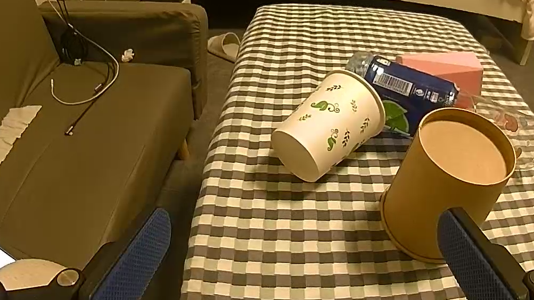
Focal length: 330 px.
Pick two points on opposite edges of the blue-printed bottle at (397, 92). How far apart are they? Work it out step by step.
Real size ≈ 5.8 cm
Opposite edges: (386, 124), (407, 66)
Apparent size = √((407 - 386)² + (124 - 66)²) = 62 px
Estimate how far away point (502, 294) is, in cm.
6.1
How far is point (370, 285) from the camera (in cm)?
20.2
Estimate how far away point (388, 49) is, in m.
0.466
